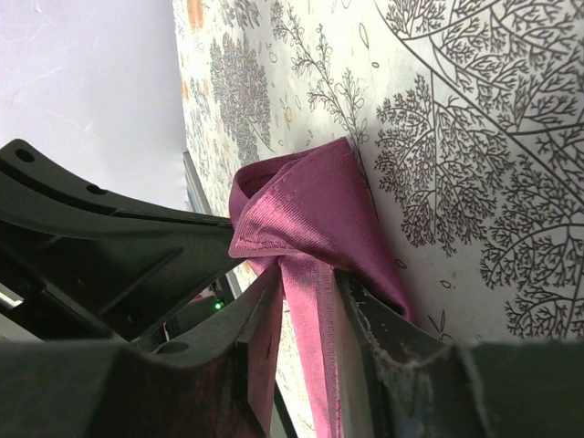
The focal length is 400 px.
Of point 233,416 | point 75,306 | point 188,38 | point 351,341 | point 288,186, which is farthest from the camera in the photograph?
point 188,38

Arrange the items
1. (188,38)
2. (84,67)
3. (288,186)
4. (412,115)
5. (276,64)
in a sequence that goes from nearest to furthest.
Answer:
(412,115), (288,186), (276,64), (188,38), (84,67)

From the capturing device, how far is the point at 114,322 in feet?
0.617

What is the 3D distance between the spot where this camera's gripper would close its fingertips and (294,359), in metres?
0.150

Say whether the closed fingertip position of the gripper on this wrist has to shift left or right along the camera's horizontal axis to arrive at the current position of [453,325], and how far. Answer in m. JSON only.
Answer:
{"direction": "right", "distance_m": 0.041}

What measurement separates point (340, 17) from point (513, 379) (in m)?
0.134

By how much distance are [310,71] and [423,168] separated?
0.079 m

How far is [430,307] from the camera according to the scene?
0.120 meters

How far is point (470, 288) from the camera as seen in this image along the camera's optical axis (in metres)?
0.102

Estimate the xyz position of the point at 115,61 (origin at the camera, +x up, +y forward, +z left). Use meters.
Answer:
(0.212, 0.540, 0.237)

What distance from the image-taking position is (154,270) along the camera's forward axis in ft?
0.612

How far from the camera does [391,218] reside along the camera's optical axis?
0.131 metres

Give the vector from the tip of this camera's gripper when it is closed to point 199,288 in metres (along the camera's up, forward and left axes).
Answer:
(-0.014, 0.047, 0.051)

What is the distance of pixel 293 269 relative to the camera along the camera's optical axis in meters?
0.160

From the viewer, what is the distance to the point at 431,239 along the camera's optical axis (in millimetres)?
114

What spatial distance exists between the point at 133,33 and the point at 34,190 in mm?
427

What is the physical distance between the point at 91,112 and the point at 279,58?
47.4cm

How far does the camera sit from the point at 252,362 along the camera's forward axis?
79 mm

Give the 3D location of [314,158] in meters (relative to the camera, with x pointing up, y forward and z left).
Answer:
(0.021, 0.138, -0.008)

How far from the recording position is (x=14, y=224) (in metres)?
0.157

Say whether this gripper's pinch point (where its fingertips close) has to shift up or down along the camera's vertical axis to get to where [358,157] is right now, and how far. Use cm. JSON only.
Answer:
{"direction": "up", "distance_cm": 4.2}

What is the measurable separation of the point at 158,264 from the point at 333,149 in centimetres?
10.0

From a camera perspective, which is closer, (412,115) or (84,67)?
(412,115)

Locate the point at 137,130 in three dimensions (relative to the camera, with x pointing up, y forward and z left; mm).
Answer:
(134, 613, 236)

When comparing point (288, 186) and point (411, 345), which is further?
point (288, 186)

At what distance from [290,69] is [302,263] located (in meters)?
0.092
